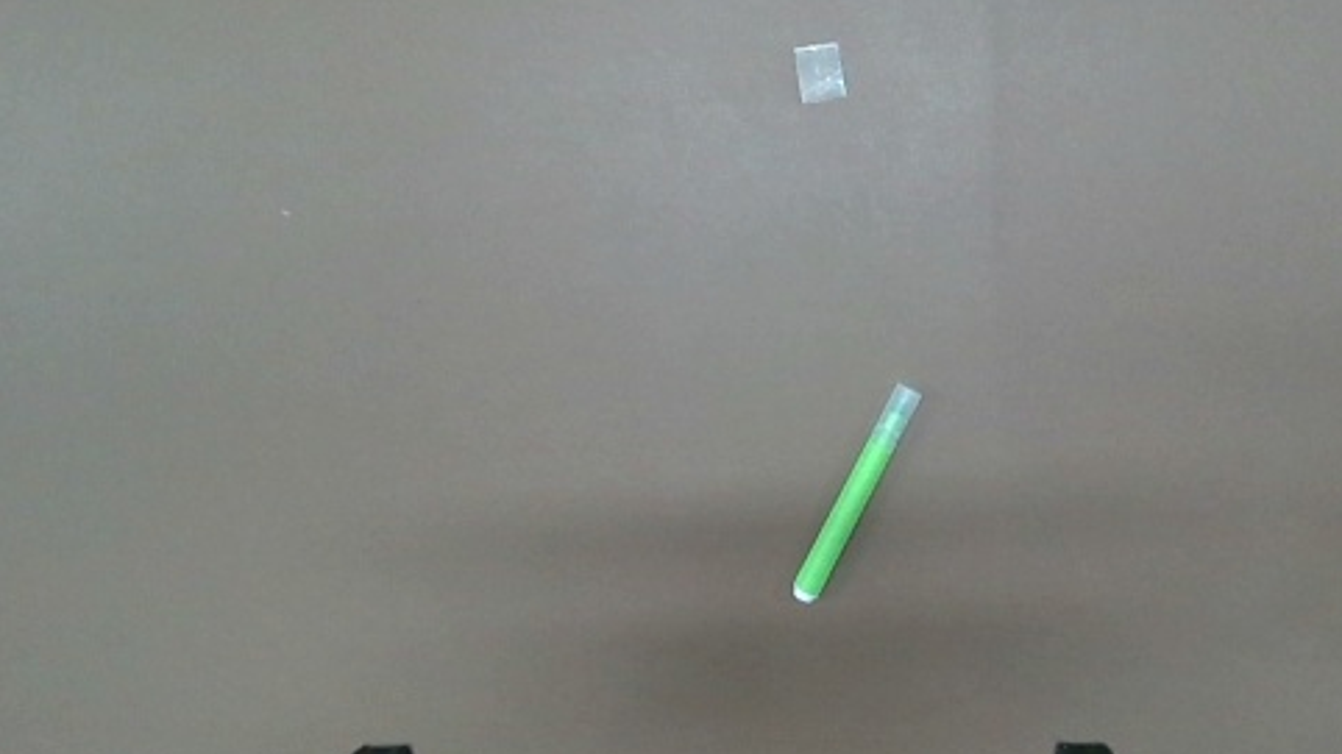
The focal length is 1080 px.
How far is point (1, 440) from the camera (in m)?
0.61
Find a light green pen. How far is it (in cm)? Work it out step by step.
Position in the image: (861, 485)
Endpoints: (800, 600), (911, 389)
Apparent size = √((911 - 800)² + (600 - 389)²) = 238 px
Real size ≈ 13.3 cm
Distance from the camera = focal length · real size / apparent size = 1080 · 13.3 / 238 = 60.4 cm
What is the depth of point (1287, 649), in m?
0.61
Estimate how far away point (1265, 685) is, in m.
0.61
